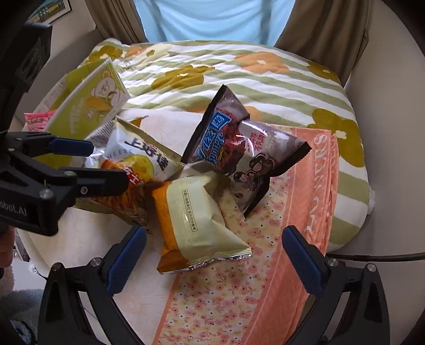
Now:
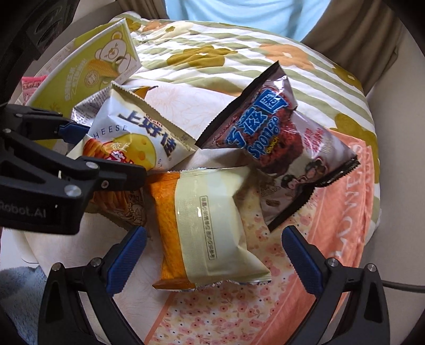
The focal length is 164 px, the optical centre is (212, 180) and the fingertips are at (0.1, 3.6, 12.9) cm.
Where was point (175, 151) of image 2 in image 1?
[168, 166]
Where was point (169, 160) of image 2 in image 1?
[164, 173]
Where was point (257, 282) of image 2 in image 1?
[240, 256]
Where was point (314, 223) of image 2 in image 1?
[287, 207]
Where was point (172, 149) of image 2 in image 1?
[165, 165]
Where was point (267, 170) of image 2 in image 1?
[223, 172]
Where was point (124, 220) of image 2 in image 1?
[131, 219]
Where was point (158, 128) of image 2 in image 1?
[153, 150]
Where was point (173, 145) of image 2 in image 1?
[166, 162]
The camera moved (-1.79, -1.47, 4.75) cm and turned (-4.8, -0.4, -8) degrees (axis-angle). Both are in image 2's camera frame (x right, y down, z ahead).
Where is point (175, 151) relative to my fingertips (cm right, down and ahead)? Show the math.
In image 1: (168, 166)
Lens distortion: small
Without the rotation = (168, 166) rotated by (4.8, 0.4, 8) degrees = (172, 146)
Shift in y = 146 − 151 = -5 px, too small to triangulate
Depth by eye ≈ 14.3 cm
Right of the camera = (x − centre x) × depth / focal length = (175 − 212) × 14.3 / 164 = -3.2 cm
Down from the camera = (y − centre y) × depth / focal length = (151 − 180) × 14.3 / 164 = -2.5 cm
From the fingertips = (right, down, depth) − fingertips = (-3.2, -2.5, 14.3) − (0.1, 3.6, 12.9) = (-3.3, -6.1, 1.4) cm
If I closed now, would that point be between the fingertips? no
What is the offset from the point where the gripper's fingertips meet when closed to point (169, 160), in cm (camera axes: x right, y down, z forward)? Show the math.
In image 1: (164, 173)
Lens distortion: small
Without the rotation = (164, 173) rotated by (4.8, 0.4, 8) degrees = (167, 153)
Shift in y = 153 − 160 = -7 px, too small to triangulate
Depth by eye ≈ 13.8 cm
Right of the camera = (x − centre x) × depth / focal length = (169 − 212) × 13.8 / 164 = -3.6 cm
Down from the camera = (y − centre y) × depth / focal length = (160 − 180) × 13.8 / 164 = -1.7 cm
From the fingertips = (right, down, depth) − fingertips = (-3.6, -1.7, 13.8) − (0.1, 3.6, 12.9) = (-3.7, -5.3, 0.9) cm
If I closed now, would that point be between the fingertips? no
